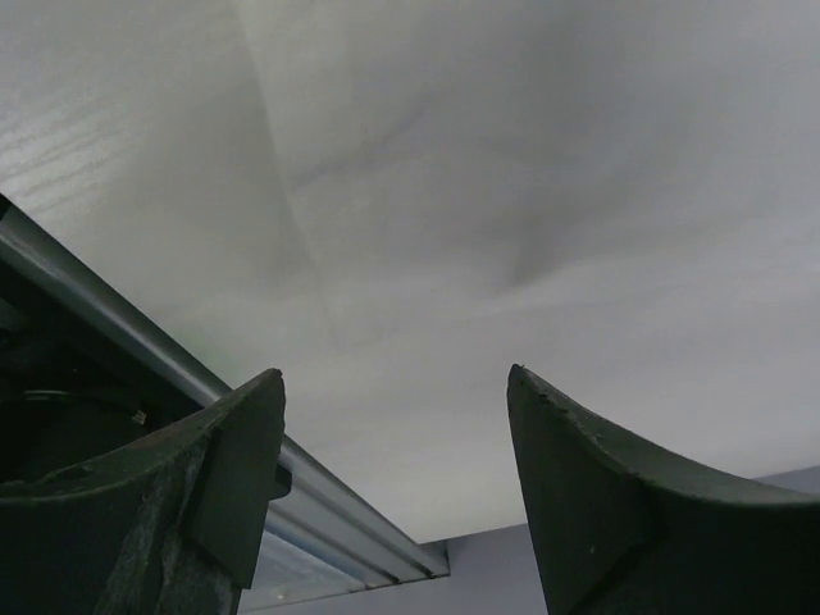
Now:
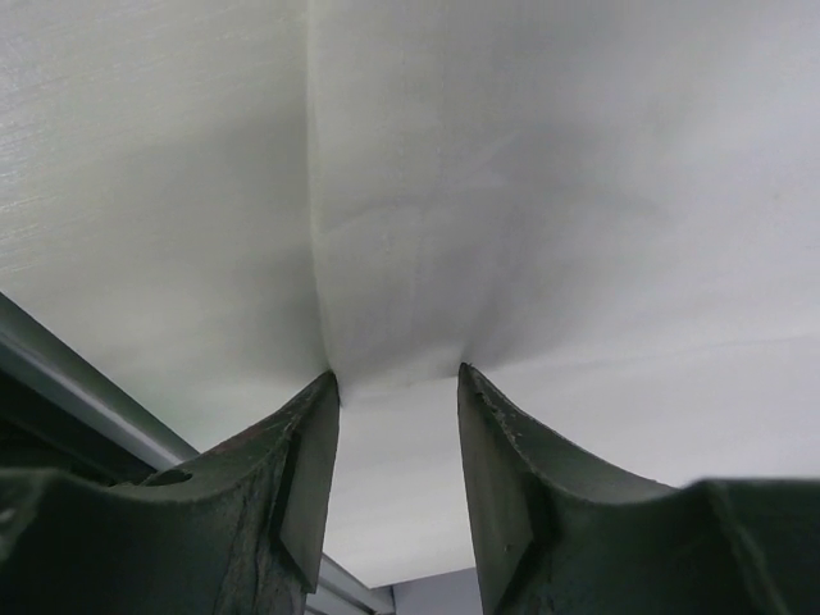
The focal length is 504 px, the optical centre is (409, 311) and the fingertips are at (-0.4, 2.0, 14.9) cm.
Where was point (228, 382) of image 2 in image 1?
[248, 320]
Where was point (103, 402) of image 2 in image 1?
[146, 339]
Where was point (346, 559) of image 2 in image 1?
[388, 508]
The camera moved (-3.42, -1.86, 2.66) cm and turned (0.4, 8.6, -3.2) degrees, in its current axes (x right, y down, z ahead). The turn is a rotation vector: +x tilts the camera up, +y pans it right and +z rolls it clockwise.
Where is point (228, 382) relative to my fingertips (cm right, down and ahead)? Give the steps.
Match in image 1: (248, 320)
Lens distortion: small
Without the rotation = (248, 320) rotated by (-0.4, -8.6, 3.2) degrees = (159, 312)
Parallax in y = 312 - 382 = -70 px
Pixels from centre = 312 - 311 = 1 px
Depth = (focal length * move down - pixels from centre * move ahead) / parallax = (504 * (-1.86) - 1 * 2.66) / (-70) = (-937.44 - 2.66) / (-70) = -940.1 / (-70) = 13.4 cm
Right of the camera = (x - centre x) * depth / focal length = (228 - 409) * 13.4 / 504 = -4.8 cm
Down from the camera = (y - centre y) * depth / focal length = (382 - 311) * 13.4 / 504 = 1.9 cm
Offset = (right, down, depth) - fingertips = (-4.8, 1.9, 13.4) - (-0.4, 2.0, 14.9) = (-4.4, -0.1, -1.5) cm
If I closed now, would that point be between the fingertips? maybe
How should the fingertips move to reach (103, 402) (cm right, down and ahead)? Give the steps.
Match in image 1: (146, 339)
Lens distortion: small
Without the rotation = (146, 339) rotated by (-0.4, -8.6, 3.2) degrees = (39, 327)
Parallax in y = 327 - 402 = -75 px
Pixels from centre = 327 - 311 = 16 px
Depth = (focal length * move down - pixels from centre * move ahead) / parallax = (504 * (-1.86) - 16 * 2.66) / (-75) = (-937.44 - 42.56) / (-75) = -980 / (-75) = 13.1 cm
Right of the camera ≈ -8.1 cm
Down from the camera ≈ 2.4 cm
Offset = (right, down, depth) - fingertips = (-8.1, 2.4, 13.1) - (-0.4, 2.0, 14.9) = (-7.7, 0.4, -1.8) cm
If I closed now, would that point be between the fingertips? no
